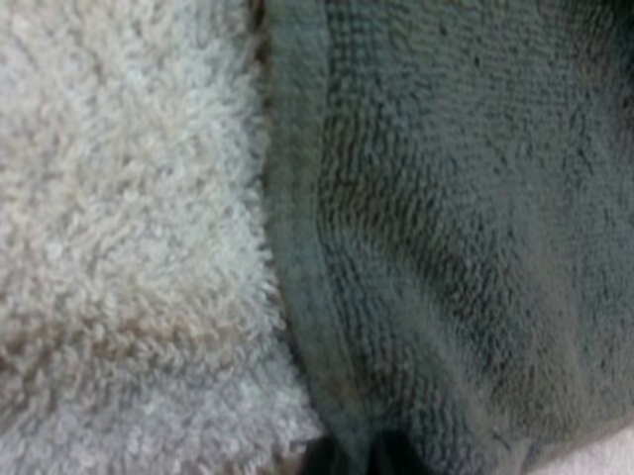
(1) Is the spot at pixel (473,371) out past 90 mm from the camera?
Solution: Yes.
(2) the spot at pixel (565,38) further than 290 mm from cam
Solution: No.
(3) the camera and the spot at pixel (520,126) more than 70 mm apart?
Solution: Yes.
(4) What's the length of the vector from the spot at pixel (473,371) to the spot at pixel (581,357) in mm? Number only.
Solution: 43
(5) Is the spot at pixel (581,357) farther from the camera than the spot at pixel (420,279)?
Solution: Yes.
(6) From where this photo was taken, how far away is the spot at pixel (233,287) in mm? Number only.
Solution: 93
